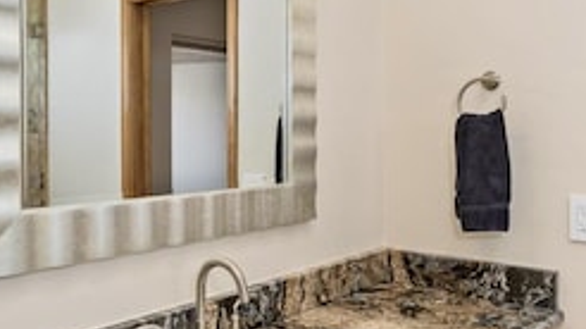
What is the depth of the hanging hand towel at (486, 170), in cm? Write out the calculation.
Edges: (482, 113), (482, 232)
Actual size ≈ 32.5 cm
Size in the image = 232 − 113 = 119 px
Focal length ≈ 620 px
Distance = focal length × actual size ÷ size in the image = 620 × 32.5 ÷ 119 = 169.3 cm
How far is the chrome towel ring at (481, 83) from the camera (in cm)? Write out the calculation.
Edges: (455, 103), (501, 78)
Actual size ≈ 15.2 cm
Size in the image = √((501 − 455)² + (103 − 78)²) = 52 px
Distance = focal length × actual size ÷ size in the image = 620 × 15.2 ÷ 52 = 181.2 cm
